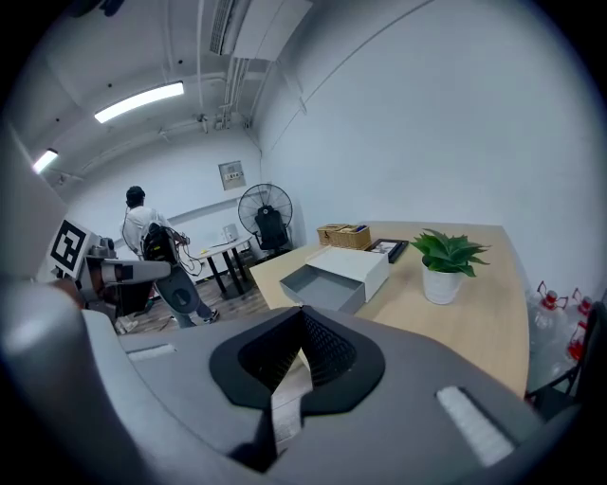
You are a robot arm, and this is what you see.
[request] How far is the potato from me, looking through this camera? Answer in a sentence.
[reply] No potato in view, so I can't say.
